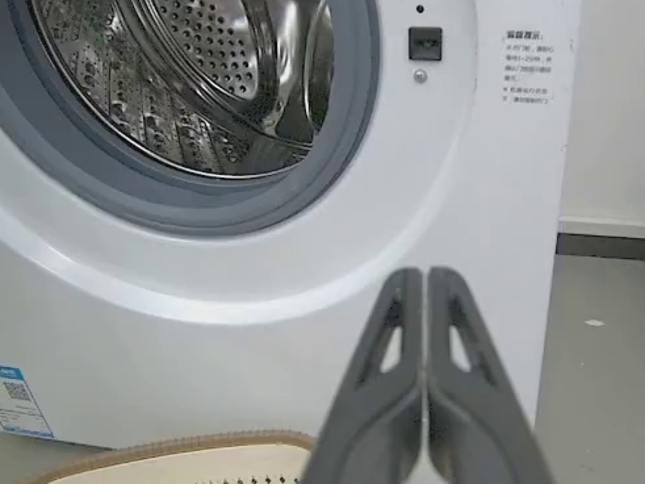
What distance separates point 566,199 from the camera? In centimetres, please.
Maybe 96.2 cm.

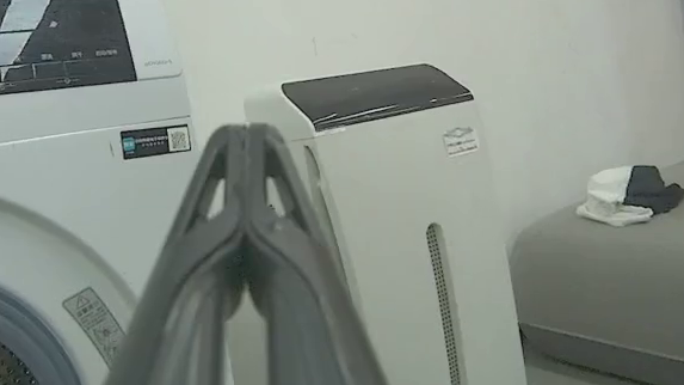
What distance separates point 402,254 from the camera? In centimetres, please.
Maybe 92.3 cm.

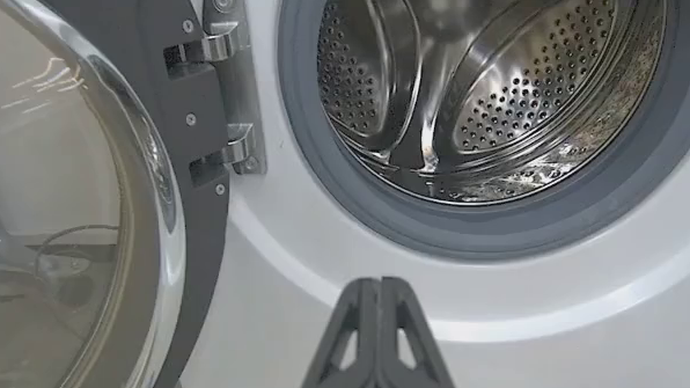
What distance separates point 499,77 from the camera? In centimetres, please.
Maybe 78.3 cm.

